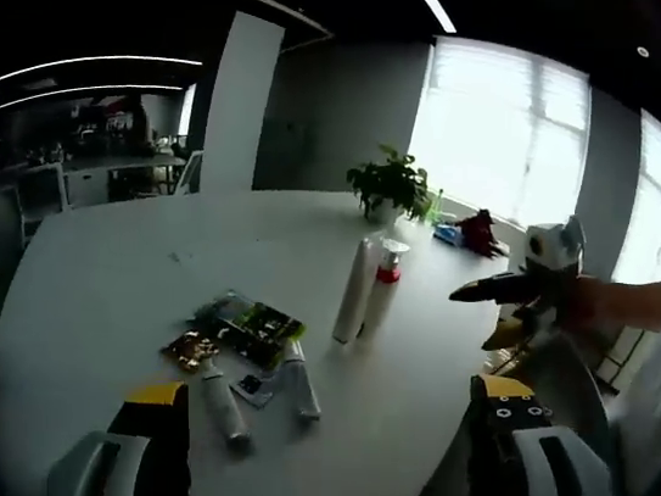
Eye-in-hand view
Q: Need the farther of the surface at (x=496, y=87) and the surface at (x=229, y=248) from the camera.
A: the surface at (x=496, y=87)
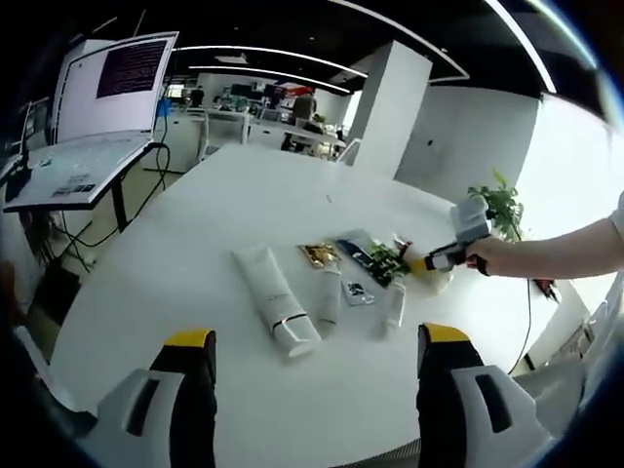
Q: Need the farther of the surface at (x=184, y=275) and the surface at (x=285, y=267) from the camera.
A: the surface at (x=285, y=267)
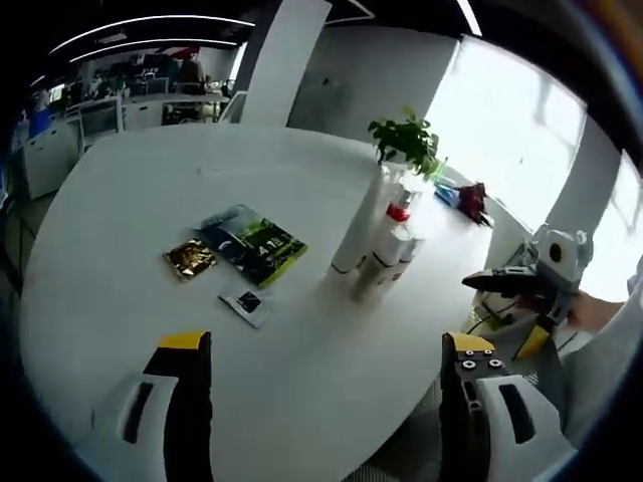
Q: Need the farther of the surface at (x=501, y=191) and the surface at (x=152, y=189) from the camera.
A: the surface at (x=501, y=191)
